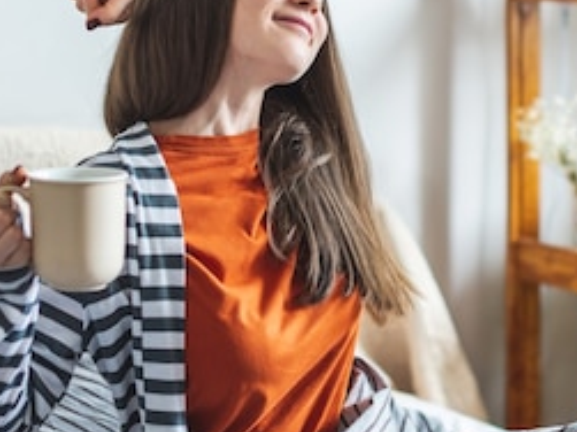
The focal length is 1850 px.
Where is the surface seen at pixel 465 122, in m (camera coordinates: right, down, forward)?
(0.28, -0.15, 2.89)

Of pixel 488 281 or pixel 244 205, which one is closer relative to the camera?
pixel 244 205

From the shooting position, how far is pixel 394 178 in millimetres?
2833

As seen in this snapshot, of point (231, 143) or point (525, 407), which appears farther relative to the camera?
point (525, 407)

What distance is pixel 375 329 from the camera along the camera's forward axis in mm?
2647

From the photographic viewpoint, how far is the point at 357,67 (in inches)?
108

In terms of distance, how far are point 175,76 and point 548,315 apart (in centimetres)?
142

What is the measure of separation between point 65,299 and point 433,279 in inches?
48.1

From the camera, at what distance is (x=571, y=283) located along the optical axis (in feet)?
9.02

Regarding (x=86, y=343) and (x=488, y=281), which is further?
(x=488, y=281)

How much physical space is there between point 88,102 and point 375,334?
522mm

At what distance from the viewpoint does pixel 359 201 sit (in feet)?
6.21

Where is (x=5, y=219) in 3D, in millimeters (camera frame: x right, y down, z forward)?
(-231, 3, 1537)

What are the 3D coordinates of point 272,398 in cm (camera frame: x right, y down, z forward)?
(-1, 17, 175)

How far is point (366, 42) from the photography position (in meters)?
2.76

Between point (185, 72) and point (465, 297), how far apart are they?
126 centimetres

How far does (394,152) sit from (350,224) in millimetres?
991

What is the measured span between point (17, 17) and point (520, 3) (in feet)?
2.62

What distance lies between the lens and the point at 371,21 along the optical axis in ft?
9.03

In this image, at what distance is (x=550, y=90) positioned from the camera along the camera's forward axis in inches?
117

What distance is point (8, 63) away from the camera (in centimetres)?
247
